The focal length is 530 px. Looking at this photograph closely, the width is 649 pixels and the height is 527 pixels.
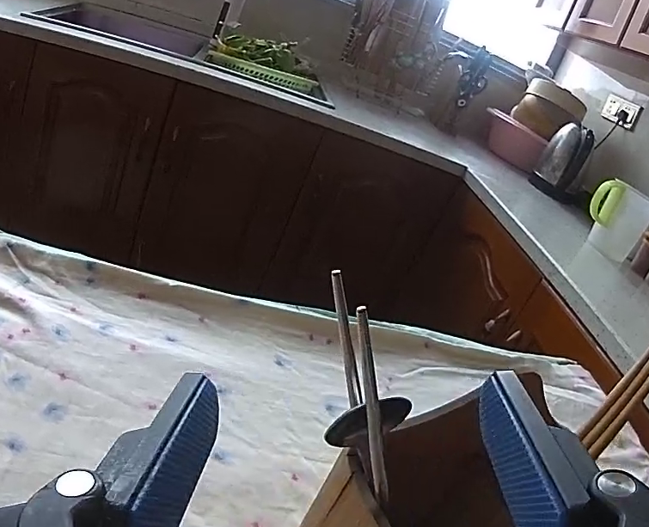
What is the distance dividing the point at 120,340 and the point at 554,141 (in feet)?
4.392

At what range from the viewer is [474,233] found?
3.750ft

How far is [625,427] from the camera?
554 mm

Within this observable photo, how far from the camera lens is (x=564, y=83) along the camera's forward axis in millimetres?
1818

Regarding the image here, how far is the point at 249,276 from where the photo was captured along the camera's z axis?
1358 millimetres

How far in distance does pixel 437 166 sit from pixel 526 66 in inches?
37.69

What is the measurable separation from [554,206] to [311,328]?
1020mm

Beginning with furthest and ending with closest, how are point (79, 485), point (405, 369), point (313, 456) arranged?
1. point (405, 369)
2. point (313, 456)
3. point (79, 485)

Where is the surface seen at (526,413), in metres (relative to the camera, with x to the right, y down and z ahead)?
(0.041, 0.031, 0.099)

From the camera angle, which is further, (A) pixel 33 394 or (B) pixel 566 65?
(B) pixel 566 65

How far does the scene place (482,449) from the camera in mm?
237

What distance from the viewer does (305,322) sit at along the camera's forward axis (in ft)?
1.653

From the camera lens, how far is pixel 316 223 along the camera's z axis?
130.0 centimetres

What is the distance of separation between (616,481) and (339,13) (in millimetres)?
1673

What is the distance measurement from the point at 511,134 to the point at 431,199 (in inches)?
18.75

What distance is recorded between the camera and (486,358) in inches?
22.83

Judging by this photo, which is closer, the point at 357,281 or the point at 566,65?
the point at 357,281

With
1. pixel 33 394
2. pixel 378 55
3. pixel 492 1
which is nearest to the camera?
pixel 33 394

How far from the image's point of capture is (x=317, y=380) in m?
0.455

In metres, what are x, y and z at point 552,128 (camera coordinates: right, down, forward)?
(0.692, -0.408, 1.474)

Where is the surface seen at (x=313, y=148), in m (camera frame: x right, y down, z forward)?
(-0.027, -0.263, 1.197)

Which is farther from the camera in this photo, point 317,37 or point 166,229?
point 317,37

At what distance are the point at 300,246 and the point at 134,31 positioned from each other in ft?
2.663
